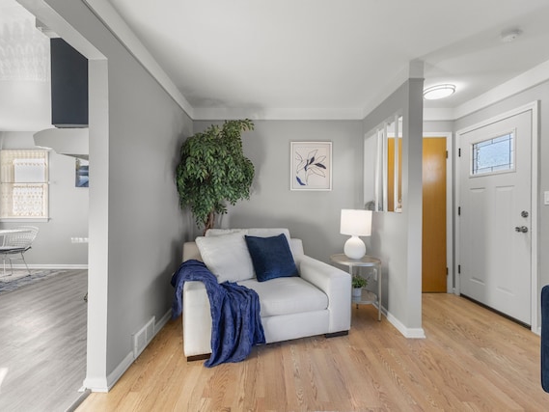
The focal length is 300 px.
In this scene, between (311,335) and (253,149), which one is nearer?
(311,335)

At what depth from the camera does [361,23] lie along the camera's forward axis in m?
2.06

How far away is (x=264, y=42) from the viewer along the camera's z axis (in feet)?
7.51

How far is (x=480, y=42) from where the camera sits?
2355mm

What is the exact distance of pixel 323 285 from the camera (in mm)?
2649

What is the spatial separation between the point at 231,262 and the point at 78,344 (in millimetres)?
1392

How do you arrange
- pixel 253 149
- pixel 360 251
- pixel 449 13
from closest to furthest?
pixel 449 13 < pixel 360 251 < pixel 253 149

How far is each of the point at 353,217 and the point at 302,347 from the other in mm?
1381

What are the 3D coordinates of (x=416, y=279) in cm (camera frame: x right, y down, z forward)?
(123, 64, 268)

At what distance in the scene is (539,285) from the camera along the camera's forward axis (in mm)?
2792

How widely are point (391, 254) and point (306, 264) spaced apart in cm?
85

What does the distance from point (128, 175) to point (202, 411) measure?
157 centimetres

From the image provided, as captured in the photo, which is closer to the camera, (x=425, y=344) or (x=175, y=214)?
(x=425, y=344)

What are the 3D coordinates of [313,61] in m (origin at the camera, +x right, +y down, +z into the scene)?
(0.33, -1.24, 2.60)

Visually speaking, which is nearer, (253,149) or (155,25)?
(155,25)

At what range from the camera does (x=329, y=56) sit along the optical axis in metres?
2.52

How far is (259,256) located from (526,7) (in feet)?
8.66

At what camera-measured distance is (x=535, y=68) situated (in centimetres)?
278

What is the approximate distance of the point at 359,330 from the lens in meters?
2.82

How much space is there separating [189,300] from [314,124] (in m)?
2.69

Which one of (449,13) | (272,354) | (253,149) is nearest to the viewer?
(449,13)

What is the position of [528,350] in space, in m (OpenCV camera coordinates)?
(2.02, 1.16, 2.48)

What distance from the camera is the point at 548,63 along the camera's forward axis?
2.65m
